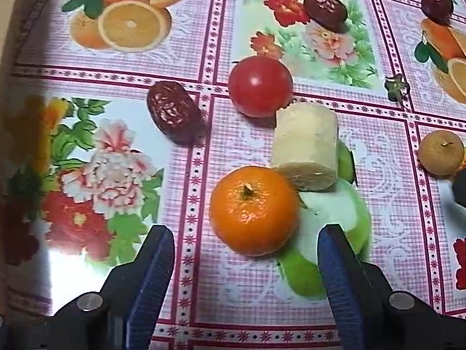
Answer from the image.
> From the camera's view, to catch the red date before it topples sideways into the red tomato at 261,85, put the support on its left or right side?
right
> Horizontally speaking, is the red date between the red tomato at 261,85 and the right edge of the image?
no
